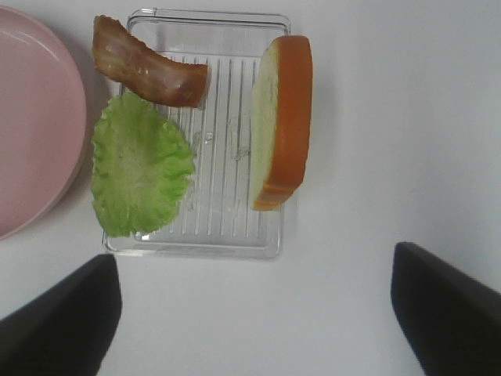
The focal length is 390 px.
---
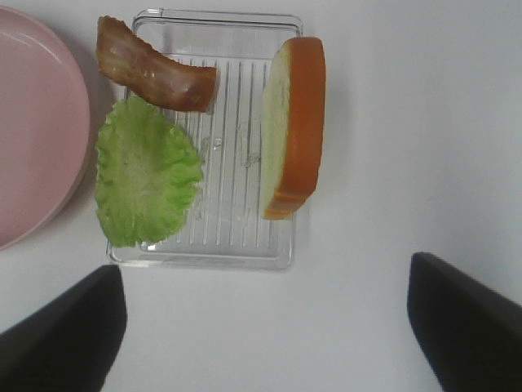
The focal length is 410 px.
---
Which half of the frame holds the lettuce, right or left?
Left
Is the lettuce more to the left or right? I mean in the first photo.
Left
